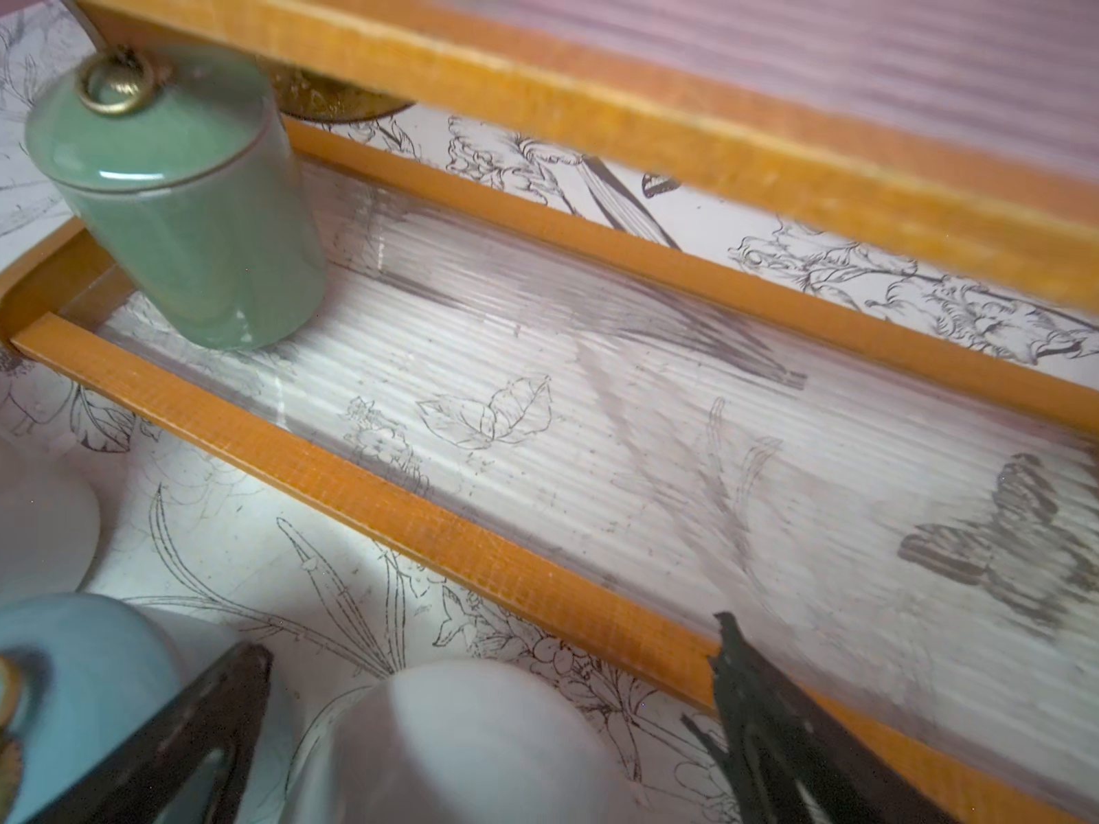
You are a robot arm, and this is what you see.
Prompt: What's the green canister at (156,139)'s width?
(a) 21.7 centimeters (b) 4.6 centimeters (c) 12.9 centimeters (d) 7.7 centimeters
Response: d

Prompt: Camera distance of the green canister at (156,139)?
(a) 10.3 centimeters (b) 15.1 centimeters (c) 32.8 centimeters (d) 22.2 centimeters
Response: b

